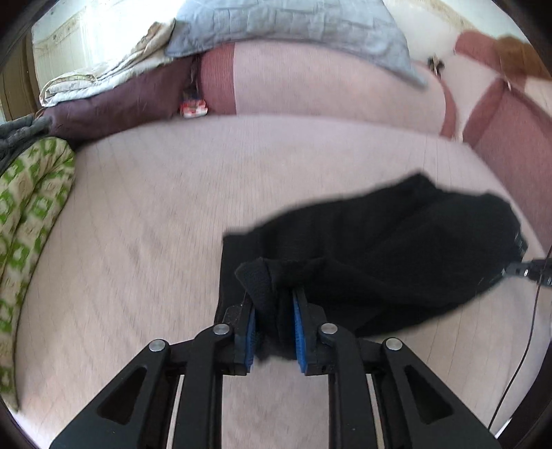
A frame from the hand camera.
is the camera less than 18 cm away from the surface at (x=181, y=128)
Write 1 for yes and 0 for no.
Answer: 0
Estimate the camera's range to the surface at (x=279, y=317). Report lengths in cm. Just the number.
Answer: 10.4
Could you estimate how far the surface at (x=148, y=228) is from the camera? Report lengths in cm. Just the number.
Answer: 22.2
Work out how far the surface at (x=303, y=253) is from the camera's viewpoint. Report lengths in cm. Just the number.
Answer: 20.1
So how far is the surface at (x=164, y=167) from the surface at (x=181, y=128)? Report lengths in cm. Just the number.
Answer: 15.1
What's the distance to the surface at (x=164, y=167) from the camera position? Report lengths in cm. Just the number.
Answer: 29.6
What distance separates the surface at (x=385, y=191) from the camera? Report lengths in cm. Just the number.
Answer: 26.4
